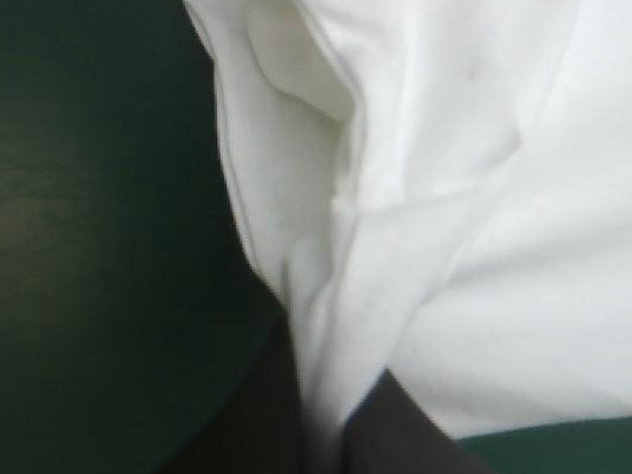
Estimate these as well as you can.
point (x=211, y=87) depth value (centimetres): 15.9
point (x=1, y=295) depth value (centimetres): 17.1
point (x=22, y=421) depth value (centimetres): 18.2
point (x=107, y=138) depth value (centimetres): 16.1
point (x=125, y=400) depth value (centimetres): 18.2
point (x=206, y=261) depth value (centimetres): 17.2
